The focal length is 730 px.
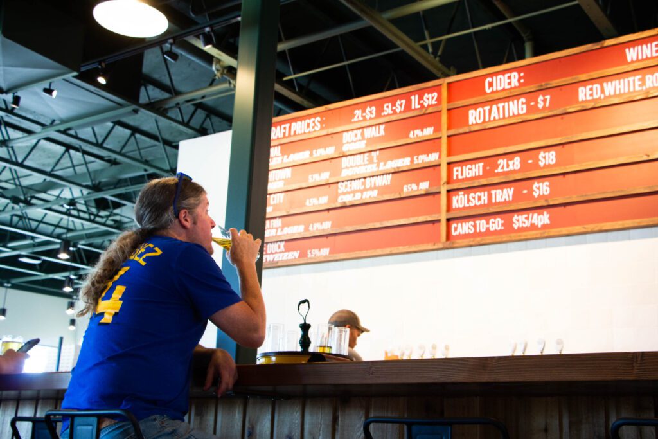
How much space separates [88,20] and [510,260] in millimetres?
4541

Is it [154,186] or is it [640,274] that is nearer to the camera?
[154,186]

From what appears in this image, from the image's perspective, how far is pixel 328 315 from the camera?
5945 mm

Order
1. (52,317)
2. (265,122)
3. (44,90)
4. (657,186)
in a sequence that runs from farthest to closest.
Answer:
(52,317), (44,90), (657,186), (265,122)

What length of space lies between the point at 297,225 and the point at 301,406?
3434 millimetres

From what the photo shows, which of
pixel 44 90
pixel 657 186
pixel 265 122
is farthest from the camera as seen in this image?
pixel 44 90

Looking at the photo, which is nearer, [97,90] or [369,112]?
[369,112]

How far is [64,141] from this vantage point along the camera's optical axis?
35.6 feet

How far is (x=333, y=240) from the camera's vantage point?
5.76m

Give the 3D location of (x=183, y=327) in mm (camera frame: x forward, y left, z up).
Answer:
(2146, 429, -318)

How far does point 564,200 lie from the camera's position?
15.3 feet

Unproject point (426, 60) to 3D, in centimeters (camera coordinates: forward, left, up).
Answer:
(655, -88, 143)

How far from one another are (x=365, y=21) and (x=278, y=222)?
1900mm

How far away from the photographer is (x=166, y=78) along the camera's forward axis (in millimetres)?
9023

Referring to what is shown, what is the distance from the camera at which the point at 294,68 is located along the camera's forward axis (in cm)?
803

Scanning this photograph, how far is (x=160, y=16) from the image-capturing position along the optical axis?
4461 millimetres

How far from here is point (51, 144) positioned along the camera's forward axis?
1105cm

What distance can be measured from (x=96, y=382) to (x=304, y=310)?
3.96 m

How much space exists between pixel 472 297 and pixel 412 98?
161 centimetres

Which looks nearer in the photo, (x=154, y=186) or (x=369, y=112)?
(x=154, y=186)

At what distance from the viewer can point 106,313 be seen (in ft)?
6.95

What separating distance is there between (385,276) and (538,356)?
3997 mm

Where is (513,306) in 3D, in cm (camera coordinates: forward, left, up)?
(505, -128, -61)
